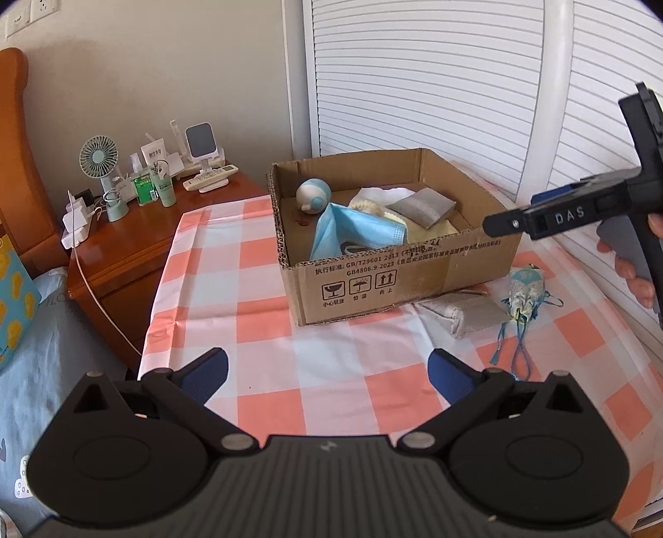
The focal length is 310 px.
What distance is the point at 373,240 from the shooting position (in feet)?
1.045

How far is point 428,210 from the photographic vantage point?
354mm

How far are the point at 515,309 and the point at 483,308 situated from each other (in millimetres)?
44

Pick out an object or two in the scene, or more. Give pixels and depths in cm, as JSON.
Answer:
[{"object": "grey folded cloth", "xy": [464, 316], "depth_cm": 25.5}, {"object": "wooden nightstand", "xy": [123, 248], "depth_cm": 50.4}, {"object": "small fan", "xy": [99, 165], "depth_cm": 52.0}, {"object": "cardboard box", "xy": [365, 285], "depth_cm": 26.9}]

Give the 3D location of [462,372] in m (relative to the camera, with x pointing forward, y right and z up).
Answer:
(0.097, 0.046, -0.033)

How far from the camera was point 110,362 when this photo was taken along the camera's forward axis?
519 millimetres

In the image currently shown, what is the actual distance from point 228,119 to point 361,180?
1.990ft

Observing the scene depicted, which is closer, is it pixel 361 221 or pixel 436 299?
pixel 436 299

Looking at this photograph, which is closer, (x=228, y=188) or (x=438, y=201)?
(x=438, y=201)

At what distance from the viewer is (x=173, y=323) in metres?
0.291

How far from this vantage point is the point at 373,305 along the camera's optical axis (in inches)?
11.37

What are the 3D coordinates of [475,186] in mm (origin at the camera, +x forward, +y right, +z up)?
(343, 182, 113)

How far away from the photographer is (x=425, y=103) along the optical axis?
0.569 m

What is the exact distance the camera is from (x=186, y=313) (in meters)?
0.302

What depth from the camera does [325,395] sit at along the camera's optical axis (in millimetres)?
239

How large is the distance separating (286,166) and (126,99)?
0.609 metres

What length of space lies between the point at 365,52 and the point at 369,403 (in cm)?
77.0
